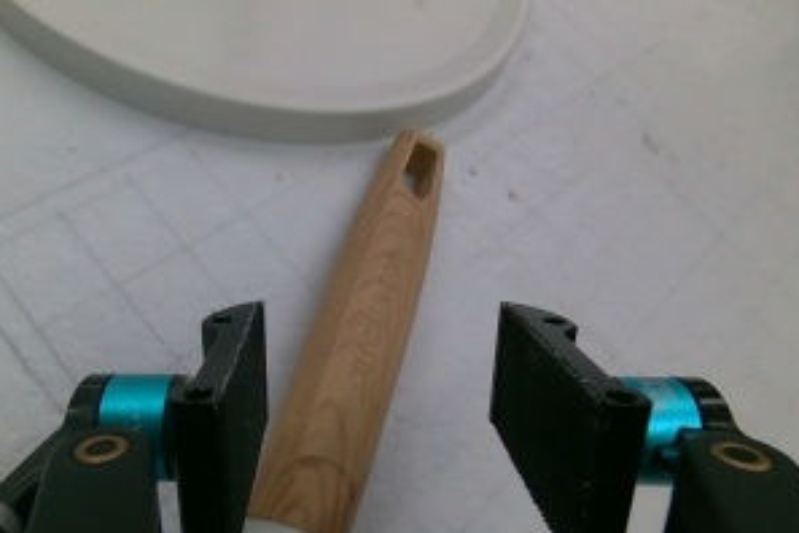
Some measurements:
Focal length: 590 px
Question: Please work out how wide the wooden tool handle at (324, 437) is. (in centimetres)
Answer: 2.2 centimetres

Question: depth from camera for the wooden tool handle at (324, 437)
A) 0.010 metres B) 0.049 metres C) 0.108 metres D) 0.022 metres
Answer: C

